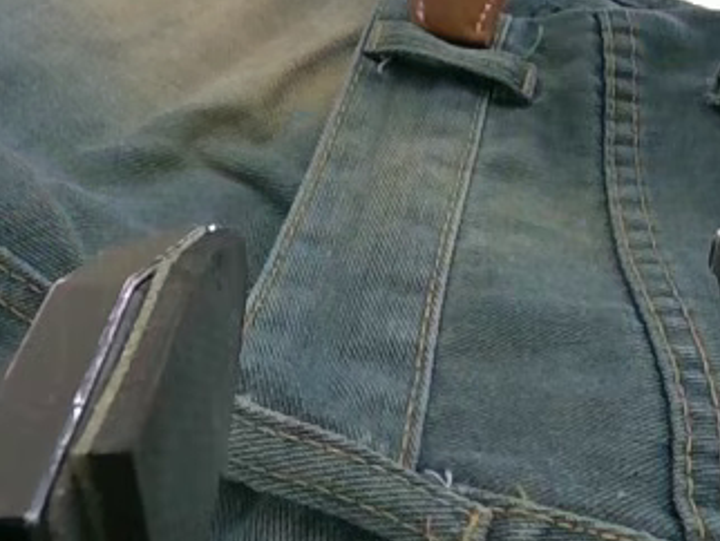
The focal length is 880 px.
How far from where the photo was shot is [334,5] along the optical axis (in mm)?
299

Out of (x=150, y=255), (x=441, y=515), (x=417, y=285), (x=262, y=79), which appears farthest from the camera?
(x=262, y=79)

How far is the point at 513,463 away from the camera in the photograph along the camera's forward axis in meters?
0.171

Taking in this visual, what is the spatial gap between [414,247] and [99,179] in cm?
8.6

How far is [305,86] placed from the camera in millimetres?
264

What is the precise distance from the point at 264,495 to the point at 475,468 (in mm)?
40

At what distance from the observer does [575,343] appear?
194 millimetres

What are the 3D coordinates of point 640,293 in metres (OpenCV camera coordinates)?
(0.066, 0.005, 0.204)

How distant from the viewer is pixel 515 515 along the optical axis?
16.1cm

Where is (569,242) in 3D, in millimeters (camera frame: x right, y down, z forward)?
(52, -7, 217)

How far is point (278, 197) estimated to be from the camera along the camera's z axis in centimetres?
22.9

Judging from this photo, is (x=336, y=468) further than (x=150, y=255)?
Yes

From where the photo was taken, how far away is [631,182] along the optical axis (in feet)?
0.755

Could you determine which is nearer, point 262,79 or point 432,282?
point 432,282

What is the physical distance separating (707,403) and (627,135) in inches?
3.45

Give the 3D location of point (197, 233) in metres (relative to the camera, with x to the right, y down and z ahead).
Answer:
(-0.015, -0.004, 0.084)

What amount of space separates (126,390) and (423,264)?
147 millimetres

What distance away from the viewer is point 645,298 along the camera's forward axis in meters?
0.202

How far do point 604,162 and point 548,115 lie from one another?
2.3 centimetres

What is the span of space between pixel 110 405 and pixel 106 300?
0.041 feet

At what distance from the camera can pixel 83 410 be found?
0.061 meters

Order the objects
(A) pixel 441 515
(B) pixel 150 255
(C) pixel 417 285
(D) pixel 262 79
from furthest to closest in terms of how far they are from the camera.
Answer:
(D) pixel 262 79 > (C) pixel 417 285 > (A) pixel 441 515 > (B) pixel 150 255
